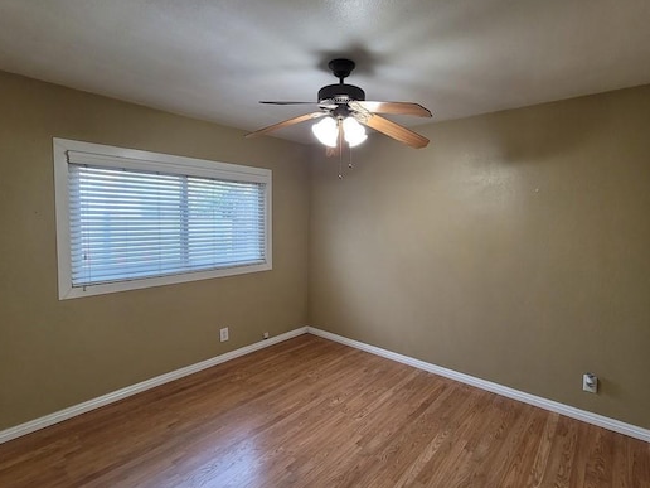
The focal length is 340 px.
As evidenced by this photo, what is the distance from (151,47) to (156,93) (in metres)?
0.77

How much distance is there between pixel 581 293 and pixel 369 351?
2107 mm

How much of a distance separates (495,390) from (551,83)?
2.43 m

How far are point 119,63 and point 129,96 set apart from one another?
0.62 meters

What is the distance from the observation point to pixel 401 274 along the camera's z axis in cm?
345

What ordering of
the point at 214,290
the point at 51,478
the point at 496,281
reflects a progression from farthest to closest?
the point at 214,290 → the point at 496,281 → the point at 51,478

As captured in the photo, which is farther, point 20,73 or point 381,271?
point 381,271

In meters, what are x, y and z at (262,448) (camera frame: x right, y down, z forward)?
(-0.39, 1.30, 2.26)

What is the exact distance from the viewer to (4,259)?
233 centimetres

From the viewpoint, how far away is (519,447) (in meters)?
2.18

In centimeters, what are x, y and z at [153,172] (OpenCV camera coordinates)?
(-142, -61, 293)

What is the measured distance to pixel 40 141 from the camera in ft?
7.92

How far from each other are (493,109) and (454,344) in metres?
2.09

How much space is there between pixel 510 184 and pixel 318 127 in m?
1.71

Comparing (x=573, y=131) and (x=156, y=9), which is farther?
(x=573, y=131)

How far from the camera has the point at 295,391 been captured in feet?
9.69

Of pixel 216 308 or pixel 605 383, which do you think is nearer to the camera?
pixel 605 383

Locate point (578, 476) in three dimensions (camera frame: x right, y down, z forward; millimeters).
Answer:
(1474, 1337, 1922)

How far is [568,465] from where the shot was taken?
6.57 ft

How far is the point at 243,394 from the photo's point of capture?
2.94 metres

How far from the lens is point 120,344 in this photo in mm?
2874

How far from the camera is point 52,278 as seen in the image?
2521mm

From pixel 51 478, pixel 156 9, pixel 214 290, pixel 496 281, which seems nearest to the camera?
pixel 156 9
